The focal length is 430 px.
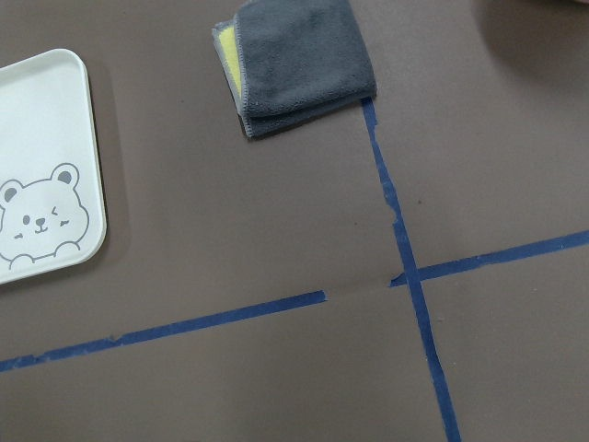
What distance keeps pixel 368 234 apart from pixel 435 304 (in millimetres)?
76

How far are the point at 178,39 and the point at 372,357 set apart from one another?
0.349 meters

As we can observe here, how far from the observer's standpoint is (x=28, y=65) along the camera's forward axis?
17.45 inches

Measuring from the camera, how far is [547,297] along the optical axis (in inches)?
12.58

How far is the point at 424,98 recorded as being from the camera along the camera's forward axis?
36.4cm

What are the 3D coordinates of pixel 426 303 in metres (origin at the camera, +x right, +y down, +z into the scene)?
(0.103, 0.066, 0.335)

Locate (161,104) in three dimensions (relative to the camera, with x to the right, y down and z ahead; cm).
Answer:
(-13.0, -11.1, 41.2)

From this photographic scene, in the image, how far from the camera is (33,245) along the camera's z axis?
1.343 ft

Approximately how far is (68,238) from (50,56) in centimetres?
19.4

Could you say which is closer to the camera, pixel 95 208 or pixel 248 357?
pixel 248 357

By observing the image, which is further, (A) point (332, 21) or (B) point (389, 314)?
(A) point (332, 21)

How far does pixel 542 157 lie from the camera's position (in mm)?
337

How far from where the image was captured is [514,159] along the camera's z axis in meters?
0.341

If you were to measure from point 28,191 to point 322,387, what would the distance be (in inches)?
13.32

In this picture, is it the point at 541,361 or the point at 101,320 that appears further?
the point at 101,320

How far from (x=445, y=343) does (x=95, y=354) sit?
0.300 meters

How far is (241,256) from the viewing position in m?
0.370

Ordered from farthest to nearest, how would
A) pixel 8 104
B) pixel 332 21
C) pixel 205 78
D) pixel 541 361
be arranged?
pixel 8 104 > pixel 205 78 > pixel 332 21 > pixel 541 361

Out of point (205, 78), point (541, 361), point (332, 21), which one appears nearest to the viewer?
point (541, 361)

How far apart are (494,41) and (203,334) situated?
1.153 ft

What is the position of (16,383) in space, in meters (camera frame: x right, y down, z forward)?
(-0.258, 0.151, 0.390)

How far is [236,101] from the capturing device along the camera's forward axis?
38.8 centimetres

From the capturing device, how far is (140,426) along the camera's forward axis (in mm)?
361
